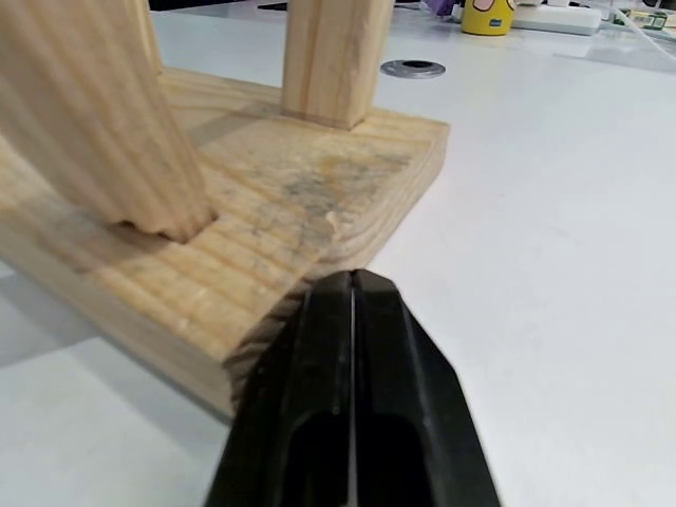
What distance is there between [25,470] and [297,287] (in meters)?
0.09

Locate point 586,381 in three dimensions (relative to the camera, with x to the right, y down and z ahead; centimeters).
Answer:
(7.6, 3.4, 9.9)

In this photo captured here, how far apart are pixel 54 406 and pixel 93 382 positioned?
11 millimetres

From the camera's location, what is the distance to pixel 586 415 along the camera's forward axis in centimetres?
9.2

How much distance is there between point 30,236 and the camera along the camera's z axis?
0.10 m

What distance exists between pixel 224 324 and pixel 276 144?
9.8 centimetres

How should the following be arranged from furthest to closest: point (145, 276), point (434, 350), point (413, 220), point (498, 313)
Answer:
point (413, 220), point (498, 313), point (145, 276), point (434, 350)

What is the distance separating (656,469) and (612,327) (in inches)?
1.87

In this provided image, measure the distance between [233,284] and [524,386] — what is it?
0.09 m

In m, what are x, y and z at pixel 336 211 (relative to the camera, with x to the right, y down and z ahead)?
(-0.002, -0.020, 0.106)

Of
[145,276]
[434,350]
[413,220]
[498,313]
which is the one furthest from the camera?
[413,220]

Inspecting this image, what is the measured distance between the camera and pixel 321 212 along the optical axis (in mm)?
106

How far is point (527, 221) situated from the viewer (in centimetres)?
15.4

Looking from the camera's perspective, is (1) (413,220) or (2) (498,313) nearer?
(2) (498,313)

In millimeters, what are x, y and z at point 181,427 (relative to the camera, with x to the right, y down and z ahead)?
(-44, 43, 87)

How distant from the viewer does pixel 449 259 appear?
0.13 m

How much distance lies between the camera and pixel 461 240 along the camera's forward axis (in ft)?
0.46

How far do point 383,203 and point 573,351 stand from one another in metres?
0.08

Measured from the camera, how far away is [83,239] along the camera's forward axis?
0.10 meters

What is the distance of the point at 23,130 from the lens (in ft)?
0.23

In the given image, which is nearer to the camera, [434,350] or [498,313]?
[434,350]

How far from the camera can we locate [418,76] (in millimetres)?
330

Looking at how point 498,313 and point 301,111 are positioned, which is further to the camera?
point 301,111
